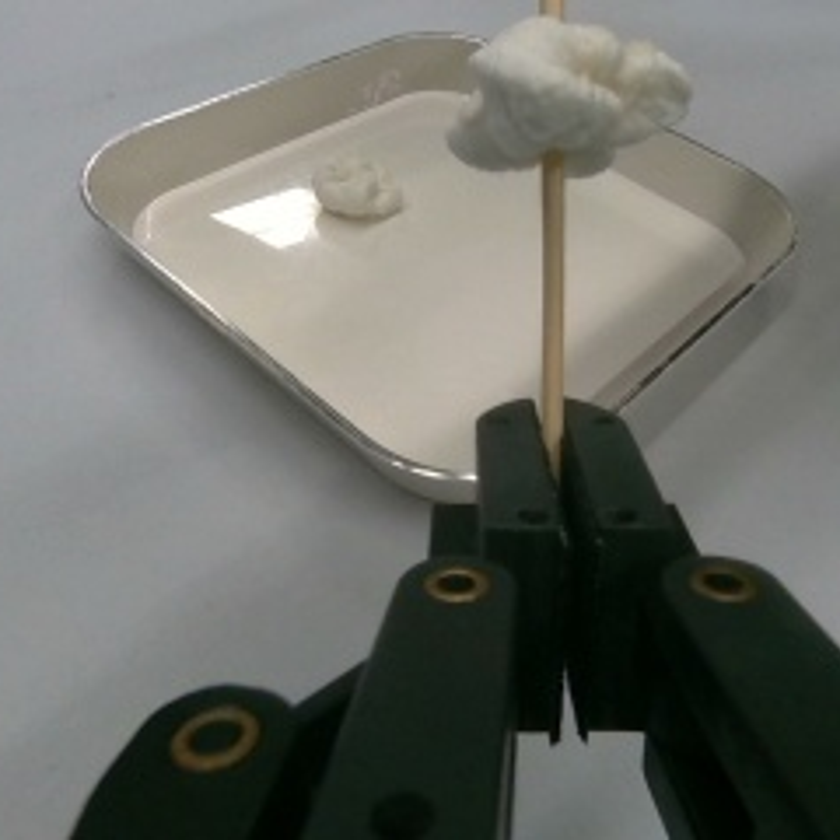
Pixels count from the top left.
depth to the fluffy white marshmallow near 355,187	20.9 centimetres
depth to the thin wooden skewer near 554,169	10.2 centimetres
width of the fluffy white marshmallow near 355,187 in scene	2.3 centimetres
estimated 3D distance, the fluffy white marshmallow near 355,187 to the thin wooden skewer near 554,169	11.9 centimetres
